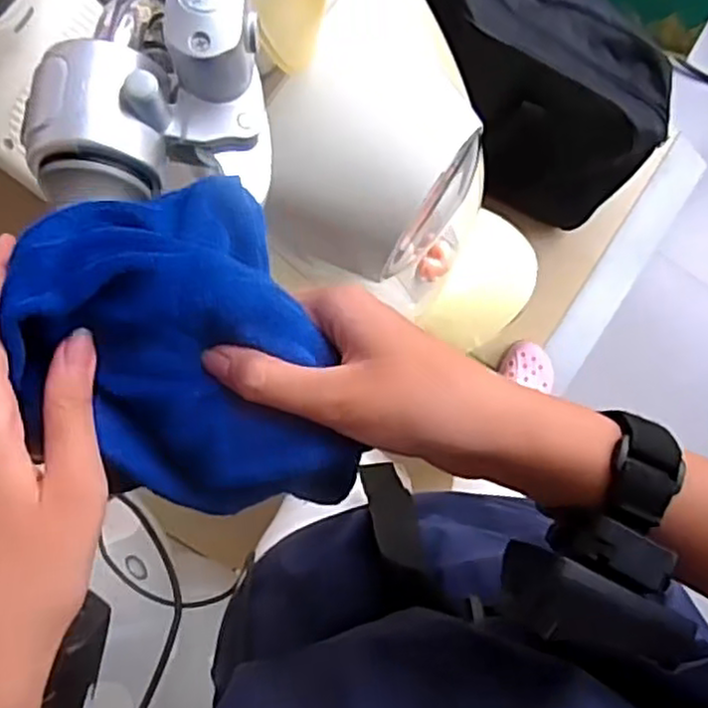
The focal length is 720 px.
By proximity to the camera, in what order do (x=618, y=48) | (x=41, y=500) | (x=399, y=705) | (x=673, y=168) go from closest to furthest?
(x=41, y=500)
(x=399, y=705)
(x=618, y=48)
(x=673, y=168)

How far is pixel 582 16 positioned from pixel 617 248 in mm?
459

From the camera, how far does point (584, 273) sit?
1.40m

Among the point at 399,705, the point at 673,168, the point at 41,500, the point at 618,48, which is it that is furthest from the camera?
the point at 673,168

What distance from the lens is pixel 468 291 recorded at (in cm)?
107.0

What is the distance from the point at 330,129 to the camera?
58.2 centimetres

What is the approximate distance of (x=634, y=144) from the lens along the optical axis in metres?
1.10

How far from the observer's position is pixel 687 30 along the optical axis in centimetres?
131.3

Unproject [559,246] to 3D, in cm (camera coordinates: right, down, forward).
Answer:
(39.3, -20.2, 137.5)

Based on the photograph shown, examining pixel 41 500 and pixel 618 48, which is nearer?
pixel 41 500

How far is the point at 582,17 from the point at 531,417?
40.88 inches

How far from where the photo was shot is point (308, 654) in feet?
1.05

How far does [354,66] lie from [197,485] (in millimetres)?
390

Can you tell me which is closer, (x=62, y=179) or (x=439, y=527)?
(x=62, y=179)

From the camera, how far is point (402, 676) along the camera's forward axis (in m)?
0.29

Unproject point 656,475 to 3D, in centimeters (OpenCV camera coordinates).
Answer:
(11.0, 4.4, 25.6)

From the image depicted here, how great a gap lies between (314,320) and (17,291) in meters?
0.11

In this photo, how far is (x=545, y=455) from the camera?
0.26 metres

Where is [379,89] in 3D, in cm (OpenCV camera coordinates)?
(2.1, -20.7, 58.1)

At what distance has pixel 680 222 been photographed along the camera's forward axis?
1.76 metres

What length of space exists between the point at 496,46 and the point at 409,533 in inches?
33.63

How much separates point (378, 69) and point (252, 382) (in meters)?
0.39

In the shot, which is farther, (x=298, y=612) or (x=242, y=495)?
(x=298, y=612)
